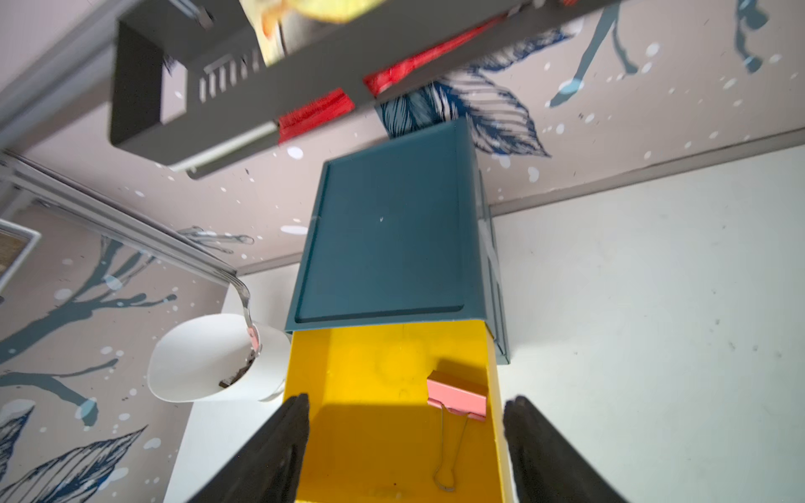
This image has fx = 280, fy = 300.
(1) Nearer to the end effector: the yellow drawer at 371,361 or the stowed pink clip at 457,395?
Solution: The stowed pink clip.
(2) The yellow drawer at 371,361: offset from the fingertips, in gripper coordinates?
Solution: 1.4 inches to the left, 5.5 inches down, 5.9 inches forward.
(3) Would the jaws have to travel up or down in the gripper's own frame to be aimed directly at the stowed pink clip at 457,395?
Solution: Down.
